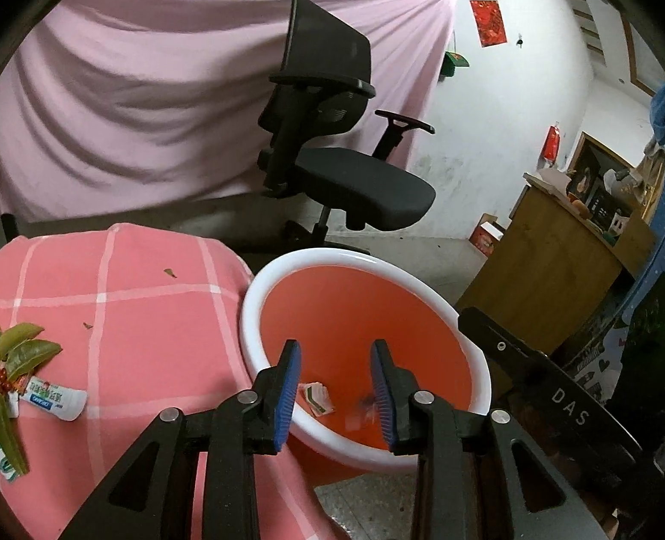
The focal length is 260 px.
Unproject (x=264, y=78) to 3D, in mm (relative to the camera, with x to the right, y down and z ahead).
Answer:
(-220, -629, 675)

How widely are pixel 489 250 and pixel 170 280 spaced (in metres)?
2.333

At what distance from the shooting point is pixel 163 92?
533mm

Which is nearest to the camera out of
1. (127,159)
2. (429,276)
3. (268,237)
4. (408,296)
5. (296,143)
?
(408,296)

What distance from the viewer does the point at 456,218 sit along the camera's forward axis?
71.94 inches

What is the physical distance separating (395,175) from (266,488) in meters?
0.800

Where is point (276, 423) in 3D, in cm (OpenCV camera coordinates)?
(-1.7, 4.5, 6.7)

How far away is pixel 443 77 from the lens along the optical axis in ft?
3.171

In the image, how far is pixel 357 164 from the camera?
699mm

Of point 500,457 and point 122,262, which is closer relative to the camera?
point 500,457

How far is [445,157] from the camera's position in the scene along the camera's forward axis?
1.351 metres

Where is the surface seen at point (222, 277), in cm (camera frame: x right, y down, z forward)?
(-10.4, 0.6, 23.4)

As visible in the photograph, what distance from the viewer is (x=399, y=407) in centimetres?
7.1

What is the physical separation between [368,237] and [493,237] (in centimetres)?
128.1

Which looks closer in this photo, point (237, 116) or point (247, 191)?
point (237, 116)

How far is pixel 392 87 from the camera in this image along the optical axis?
880 millimetres

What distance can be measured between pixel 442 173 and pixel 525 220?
2.959 ft

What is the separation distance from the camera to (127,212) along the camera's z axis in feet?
2.395

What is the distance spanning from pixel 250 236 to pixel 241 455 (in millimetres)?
1155

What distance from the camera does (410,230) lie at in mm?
1649

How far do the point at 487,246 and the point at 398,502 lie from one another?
208.7 cm

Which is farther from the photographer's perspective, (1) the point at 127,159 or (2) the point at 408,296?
(1) the point at 127,159

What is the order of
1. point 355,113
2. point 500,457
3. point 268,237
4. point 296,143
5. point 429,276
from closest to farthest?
point 500,457
point 296,143
point 355,113
point 268,237
point 429,276
